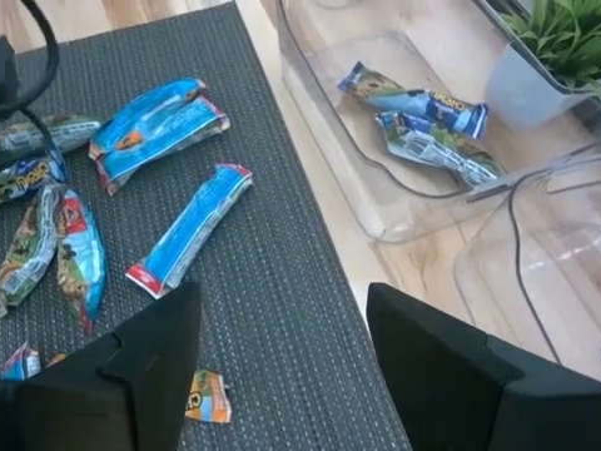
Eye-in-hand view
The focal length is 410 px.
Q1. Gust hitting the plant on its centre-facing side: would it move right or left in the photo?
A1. right

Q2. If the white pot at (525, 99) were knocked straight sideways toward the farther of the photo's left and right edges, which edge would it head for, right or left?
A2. left

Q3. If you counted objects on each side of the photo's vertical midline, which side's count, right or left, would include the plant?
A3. right

